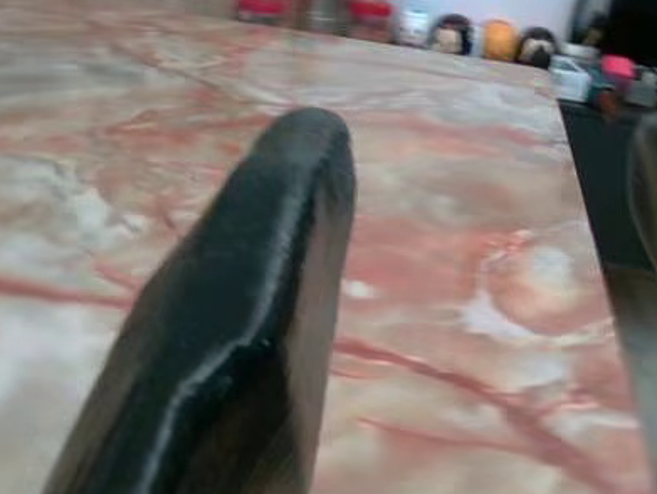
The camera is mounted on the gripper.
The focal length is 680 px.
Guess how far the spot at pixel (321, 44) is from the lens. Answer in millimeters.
874
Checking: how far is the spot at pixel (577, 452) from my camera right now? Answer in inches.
9.7
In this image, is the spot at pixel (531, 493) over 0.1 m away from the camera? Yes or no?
Yes
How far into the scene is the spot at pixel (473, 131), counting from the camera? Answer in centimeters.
59.1
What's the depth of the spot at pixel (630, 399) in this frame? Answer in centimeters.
27.4
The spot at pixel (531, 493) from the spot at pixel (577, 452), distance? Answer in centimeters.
2.9
